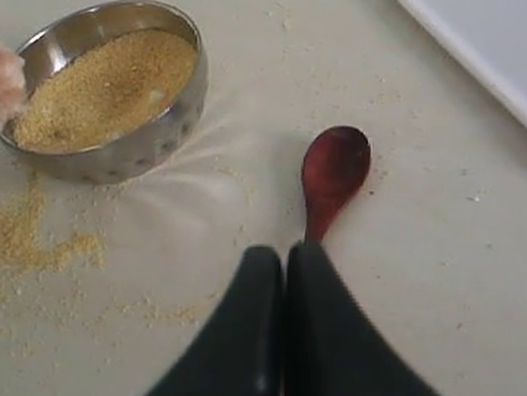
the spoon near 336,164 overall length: 5.9 cm
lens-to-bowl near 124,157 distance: 41.0 cm
